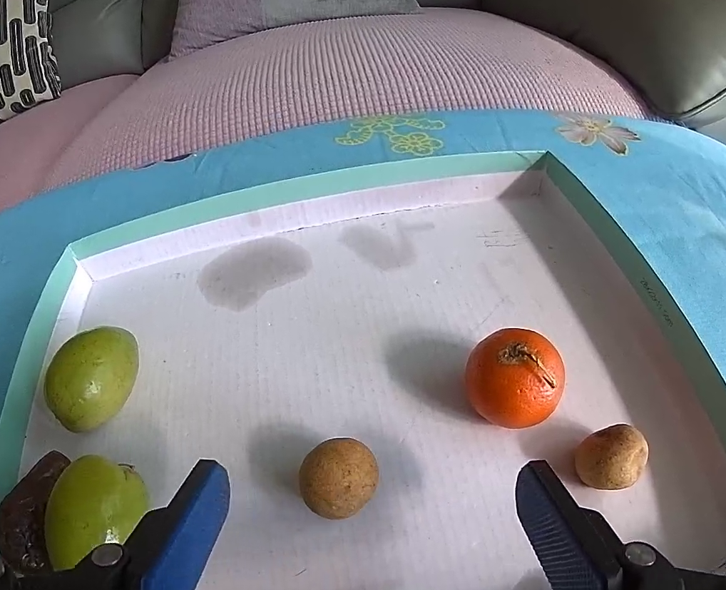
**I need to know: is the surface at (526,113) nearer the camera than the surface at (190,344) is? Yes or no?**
no

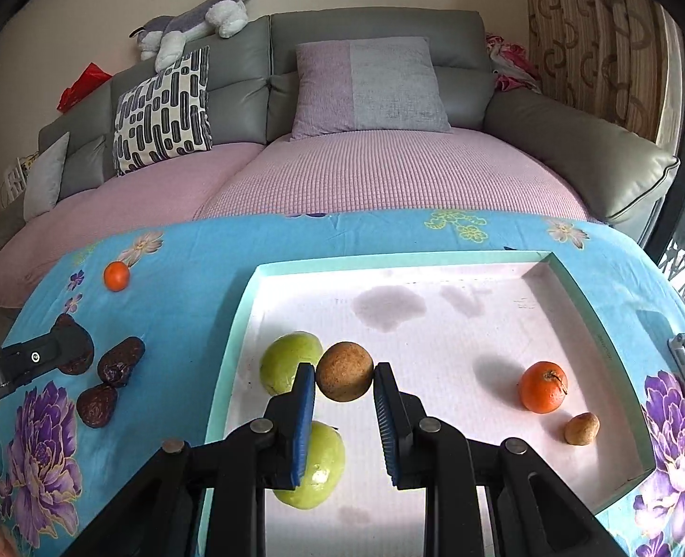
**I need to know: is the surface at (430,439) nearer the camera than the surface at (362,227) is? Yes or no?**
yes

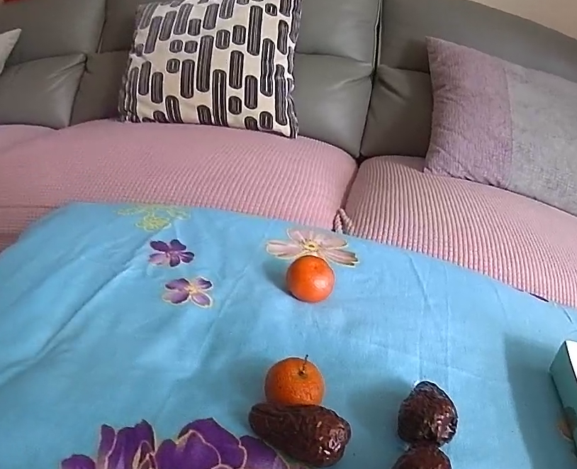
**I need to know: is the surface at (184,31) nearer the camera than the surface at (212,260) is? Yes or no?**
no

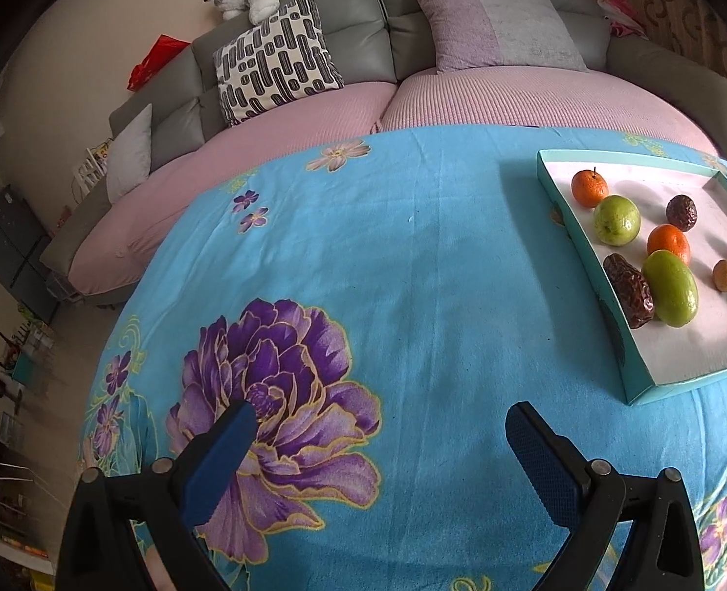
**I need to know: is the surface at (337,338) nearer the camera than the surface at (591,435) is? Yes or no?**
no

